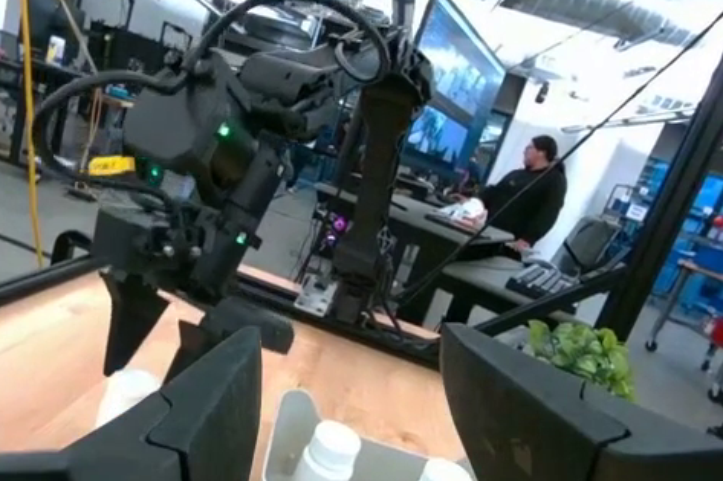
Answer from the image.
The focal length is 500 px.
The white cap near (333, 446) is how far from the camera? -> It's 362 mm away.
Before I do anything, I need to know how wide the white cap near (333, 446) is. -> Maybe 34 mm.
